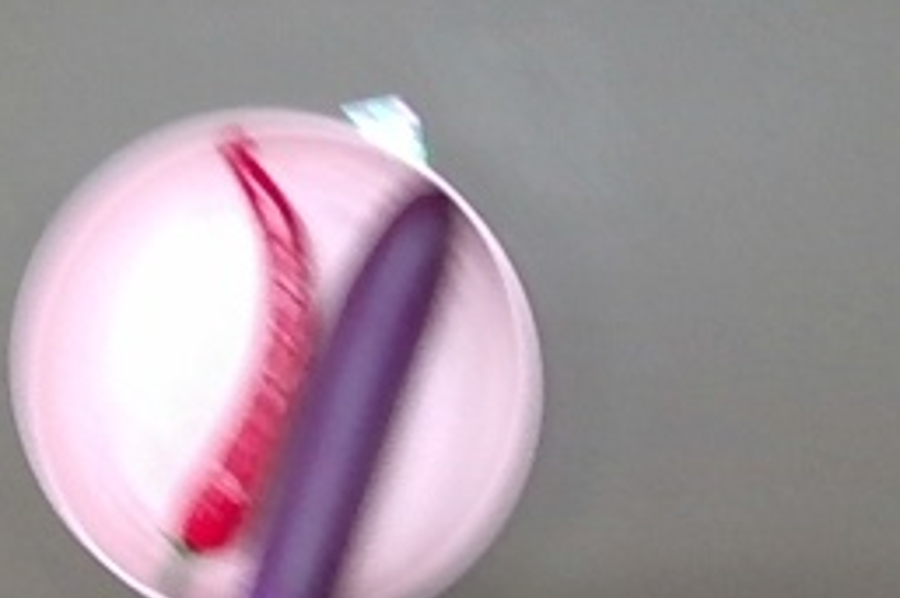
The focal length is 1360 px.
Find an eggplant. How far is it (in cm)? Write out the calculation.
Position in the image: (334, 449)
Edge pixels: (272, 492), (356, 517)
Apparent size = √((356 - 272)² + (517 - 492)²) = 88 px
True size ≈ 3.3 cm
Distance = focal length × true size / apparent size = 1360 × 3.3 / 88 = 51.0 cm
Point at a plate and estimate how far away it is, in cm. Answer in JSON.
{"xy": [92, 375], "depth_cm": 53.5}
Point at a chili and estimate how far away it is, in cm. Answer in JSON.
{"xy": [288, 305], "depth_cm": 53.4}
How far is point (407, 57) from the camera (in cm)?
52.8
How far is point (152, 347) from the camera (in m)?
0.540
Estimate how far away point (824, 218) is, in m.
0.530
